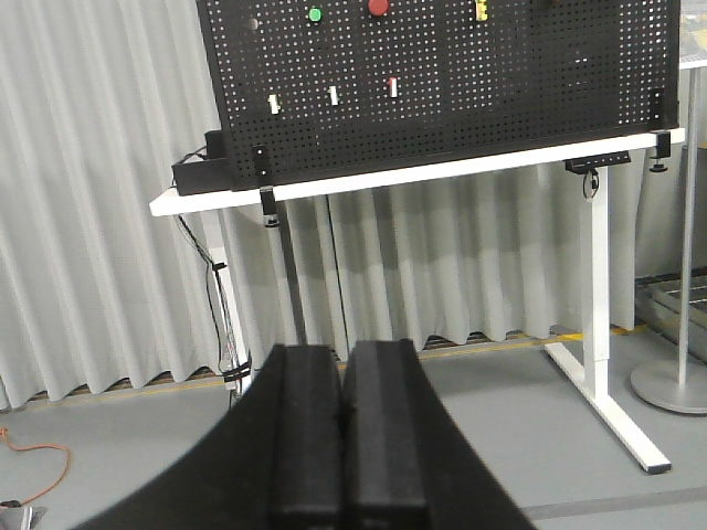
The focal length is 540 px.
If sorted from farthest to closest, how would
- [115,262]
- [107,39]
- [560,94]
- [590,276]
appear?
1. [115,262]
2. [107,39]
3. [590,276]
4. [560,94]

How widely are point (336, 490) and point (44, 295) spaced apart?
2234mm

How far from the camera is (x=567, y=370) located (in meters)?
1.836

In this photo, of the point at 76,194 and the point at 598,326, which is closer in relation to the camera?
the point at 598,326

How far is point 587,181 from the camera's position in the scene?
4.488ft

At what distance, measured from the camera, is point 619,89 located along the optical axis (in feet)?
3.890

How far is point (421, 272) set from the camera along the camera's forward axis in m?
2.028

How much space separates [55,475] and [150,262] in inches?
28.88

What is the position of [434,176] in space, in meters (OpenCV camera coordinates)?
(0.203, -0.145, 1.189)

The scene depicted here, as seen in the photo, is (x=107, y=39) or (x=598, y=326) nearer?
(x=598, y=326)

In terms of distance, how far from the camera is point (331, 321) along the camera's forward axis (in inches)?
80.66

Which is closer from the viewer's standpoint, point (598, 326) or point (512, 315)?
point (598, 326)

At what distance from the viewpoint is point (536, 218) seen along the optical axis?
1.949m

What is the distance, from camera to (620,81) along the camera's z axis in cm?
118.1

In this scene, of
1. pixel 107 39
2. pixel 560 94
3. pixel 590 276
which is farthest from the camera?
pixel 107 39

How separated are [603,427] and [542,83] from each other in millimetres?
1002

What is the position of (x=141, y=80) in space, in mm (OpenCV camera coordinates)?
(-677, -551, 1856)

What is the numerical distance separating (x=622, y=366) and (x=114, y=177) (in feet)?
6.175

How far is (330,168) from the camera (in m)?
1.206

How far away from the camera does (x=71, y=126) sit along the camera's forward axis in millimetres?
1850

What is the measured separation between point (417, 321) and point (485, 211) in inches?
18.87

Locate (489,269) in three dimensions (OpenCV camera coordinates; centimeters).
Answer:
(54.4, 10.2, 200.4)

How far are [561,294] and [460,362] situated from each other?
0.472 m
